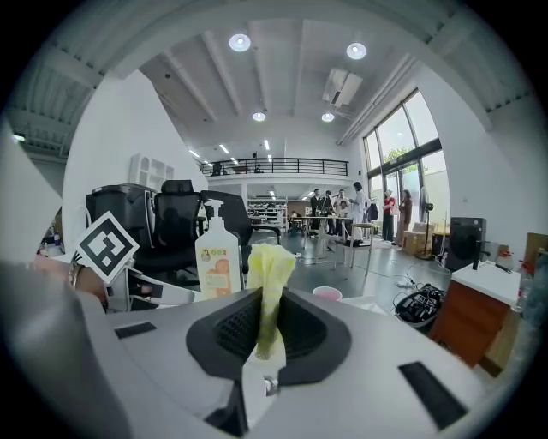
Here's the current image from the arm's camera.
### closer one? the point at <307, 141> / the point at <360, 153>
The point at <360, 153>

### Along the viewing direction, how far away is the point at <366, 171>?
4.57 meters

### Tell me if the point at <220, 177> is farther away than the point at <369, 282>.
Yes

### Is the point at <286, 126> in excess of 4 meters from the lens?
Yes

